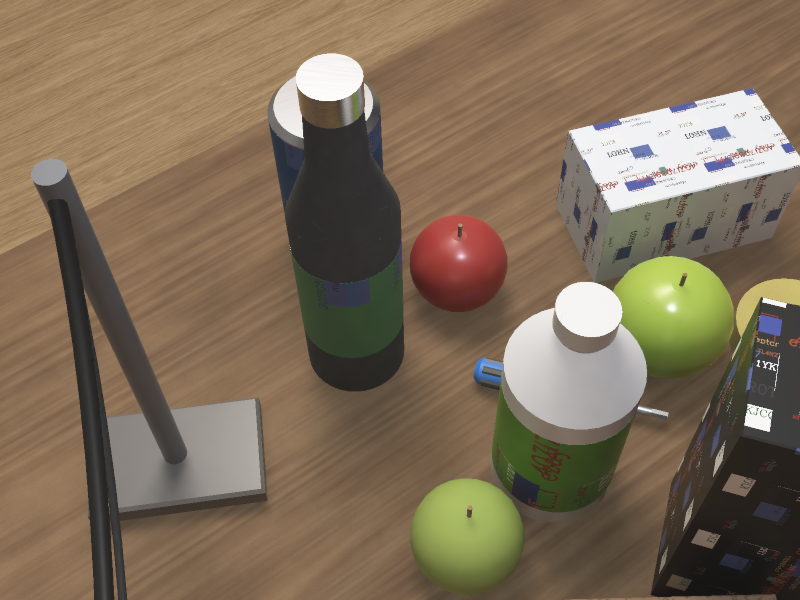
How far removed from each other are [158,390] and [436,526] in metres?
0.158

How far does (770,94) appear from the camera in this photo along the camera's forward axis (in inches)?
30.13

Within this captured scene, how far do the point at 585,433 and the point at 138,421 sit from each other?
0.878 ft

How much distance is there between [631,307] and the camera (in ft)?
1.944

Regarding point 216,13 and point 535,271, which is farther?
point 216,13

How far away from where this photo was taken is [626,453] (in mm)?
602

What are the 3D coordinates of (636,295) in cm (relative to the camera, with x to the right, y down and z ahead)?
(13.6, -0.3, 59.2)

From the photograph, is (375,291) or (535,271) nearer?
(375,291)

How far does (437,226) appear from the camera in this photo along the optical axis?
63.3 centimetres

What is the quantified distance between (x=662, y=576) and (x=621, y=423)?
9.5cm

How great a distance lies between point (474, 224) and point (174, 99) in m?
1.352

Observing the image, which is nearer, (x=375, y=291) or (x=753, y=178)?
(x=375, y=291)

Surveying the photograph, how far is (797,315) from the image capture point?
16.85 inches

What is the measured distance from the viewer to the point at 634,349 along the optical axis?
0.496 metres

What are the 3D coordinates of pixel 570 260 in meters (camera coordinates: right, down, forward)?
(0.113, -0.026, 0.682)

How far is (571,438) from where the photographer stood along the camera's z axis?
49.3 centimetres

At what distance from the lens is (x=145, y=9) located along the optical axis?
2005 millimetres
